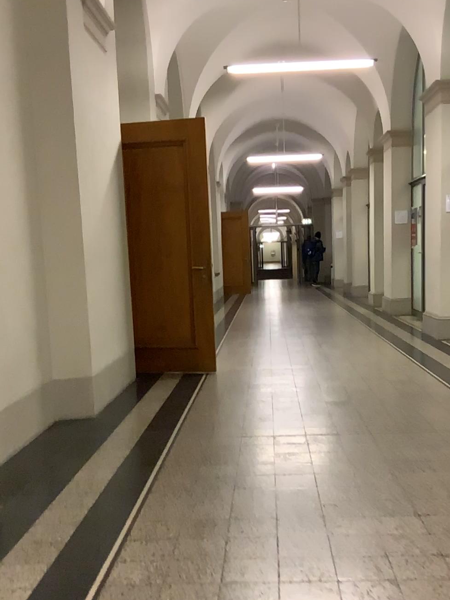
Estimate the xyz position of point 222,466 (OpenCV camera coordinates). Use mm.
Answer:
(-11, 871, 3803)

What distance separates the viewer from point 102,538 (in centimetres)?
289

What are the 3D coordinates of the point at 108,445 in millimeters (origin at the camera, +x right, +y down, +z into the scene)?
(-686, 860, 4316)

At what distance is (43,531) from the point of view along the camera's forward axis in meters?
3.00

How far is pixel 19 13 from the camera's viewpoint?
16.1ft

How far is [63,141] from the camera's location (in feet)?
16.7

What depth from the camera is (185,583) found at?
247cm

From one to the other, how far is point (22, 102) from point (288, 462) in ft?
9.81

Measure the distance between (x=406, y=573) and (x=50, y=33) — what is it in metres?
4.21

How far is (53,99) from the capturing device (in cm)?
510

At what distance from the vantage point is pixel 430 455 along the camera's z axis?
386 cm

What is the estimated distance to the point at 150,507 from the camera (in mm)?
3242

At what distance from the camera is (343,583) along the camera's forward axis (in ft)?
7.90

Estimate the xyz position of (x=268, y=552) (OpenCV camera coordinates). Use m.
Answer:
(0.16, 0.95, 2.70)
